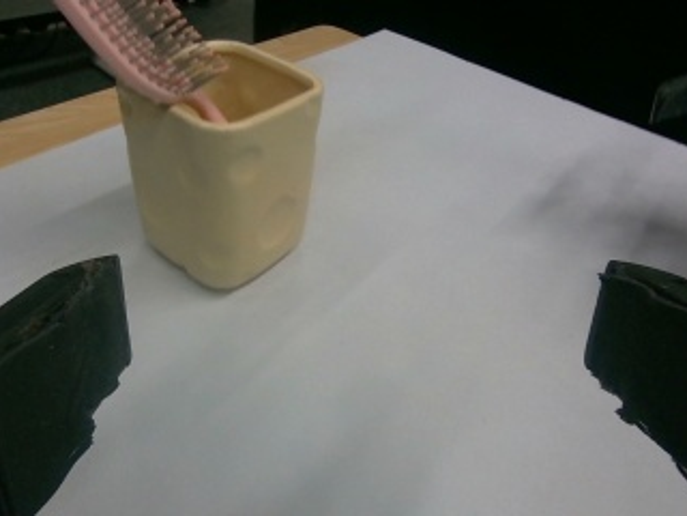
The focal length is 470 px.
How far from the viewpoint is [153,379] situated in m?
0.224

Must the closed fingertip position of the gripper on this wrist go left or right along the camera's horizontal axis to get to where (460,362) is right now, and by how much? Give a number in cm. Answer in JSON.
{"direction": "right", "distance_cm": 6.3}

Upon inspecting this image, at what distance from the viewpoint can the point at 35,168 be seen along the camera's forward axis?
322mm

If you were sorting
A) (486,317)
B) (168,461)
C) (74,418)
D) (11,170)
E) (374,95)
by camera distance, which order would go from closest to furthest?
(74,418), (168,461), (486,317), (11,170), (374,95)

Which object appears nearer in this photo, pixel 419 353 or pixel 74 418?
pixel 74 418

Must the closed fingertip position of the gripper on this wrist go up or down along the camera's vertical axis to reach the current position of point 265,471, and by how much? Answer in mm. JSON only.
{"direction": "down", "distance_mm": 87}

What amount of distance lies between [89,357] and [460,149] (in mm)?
409

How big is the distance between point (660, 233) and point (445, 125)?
204 millimetres

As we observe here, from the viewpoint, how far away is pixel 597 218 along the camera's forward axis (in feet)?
1.283

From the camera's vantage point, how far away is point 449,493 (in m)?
0.211

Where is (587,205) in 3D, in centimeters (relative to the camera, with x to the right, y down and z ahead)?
(20.3, -4.4, 40.2)

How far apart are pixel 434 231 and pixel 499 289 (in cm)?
6.2

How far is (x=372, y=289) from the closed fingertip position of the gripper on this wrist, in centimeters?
18.0

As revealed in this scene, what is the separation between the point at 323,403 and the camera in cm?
23.1

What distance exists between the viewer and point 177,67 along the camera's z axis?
0.632 feet

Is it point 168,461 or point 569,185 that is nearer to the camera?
point 168,461

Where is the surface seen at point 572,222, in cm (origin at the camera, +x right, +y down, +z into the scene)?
(18.1, -2.8, 38.2)

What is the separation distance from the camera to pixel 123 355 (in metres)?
0.081

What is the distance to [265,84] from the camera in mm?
260

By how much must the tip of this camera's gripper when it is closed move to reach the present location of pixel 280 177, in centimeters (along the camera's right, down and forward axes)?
(-3.5, -4.9, 12.3)

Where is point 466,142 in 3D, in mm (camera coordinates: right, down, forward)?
(115, -108, 446)

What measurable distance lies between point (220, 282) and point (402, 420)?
121 mm

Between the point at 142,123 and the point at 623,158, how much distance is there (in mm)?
455

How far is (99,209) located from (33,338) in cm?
27.6

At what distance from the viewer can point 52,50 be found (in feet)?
5.654

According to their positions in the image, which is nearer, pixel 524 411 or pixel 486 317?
pixel 524 411

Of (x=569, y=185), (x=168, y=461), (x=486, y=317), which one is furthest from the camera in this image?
(x=569, y=185)
